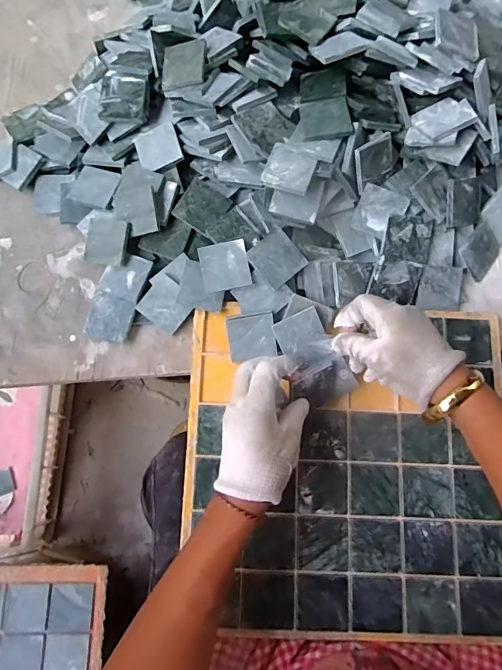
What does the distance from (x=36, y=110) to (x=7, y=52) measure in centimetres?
12.1

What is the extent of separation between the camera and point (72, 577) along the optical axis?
0.503 meters

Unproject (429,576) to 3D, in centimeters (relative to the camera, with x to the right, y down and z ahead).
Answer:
(17.3, 23.4, 41.8)

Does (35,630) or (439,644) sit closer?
(439,644)

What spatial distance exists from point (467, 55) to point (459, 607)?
555 mm

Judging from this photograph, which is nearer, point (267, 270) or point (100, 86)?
point (267, 270)

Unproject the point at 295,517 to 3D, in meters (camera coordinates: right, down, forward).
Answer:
(0.045, 0.182, 0.432)

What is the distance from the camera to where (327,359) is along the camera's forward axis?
1.371ft

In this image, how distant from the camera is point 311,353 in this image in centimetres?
42.6

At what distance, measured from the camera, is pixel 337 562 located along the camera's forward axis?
1.373 feet

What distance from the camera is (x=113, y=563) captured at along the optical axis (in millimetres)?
835

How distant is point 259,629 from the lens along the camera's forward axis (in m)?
0.407

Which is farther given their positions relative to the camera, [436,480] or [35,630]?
[35,630]

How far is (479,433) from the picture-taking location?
1.129 ft

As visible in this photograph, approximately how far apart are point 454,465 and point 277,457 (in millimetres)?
204

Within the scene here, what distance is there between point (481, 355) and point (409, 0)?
0.443m

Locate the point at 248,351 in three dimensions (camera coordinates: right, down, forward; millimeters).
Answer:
(-2, 17, 461)

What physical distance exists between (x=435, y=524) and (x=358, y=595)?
0.101m

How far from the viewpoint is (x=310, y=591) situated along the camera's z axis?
0.414 m

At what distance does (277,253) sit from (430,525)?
31.3cm

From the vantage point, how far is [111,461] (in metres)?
0.893
